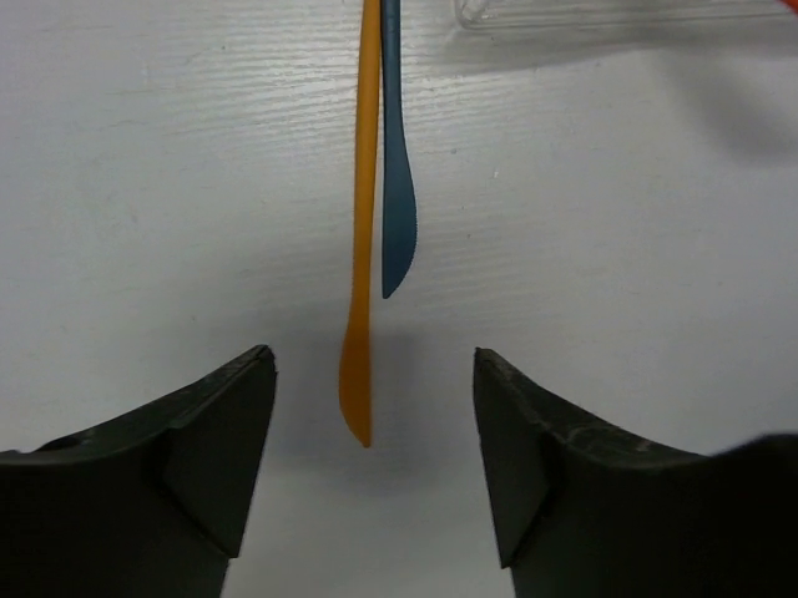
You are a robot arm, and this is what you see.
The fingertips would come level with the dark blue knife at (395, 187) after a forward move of 79 millimeters.
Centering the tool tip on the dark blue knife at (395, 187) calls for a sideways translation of 7 millimeters to the right.
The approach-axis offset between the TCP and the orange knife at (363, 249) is 64 millimeters.
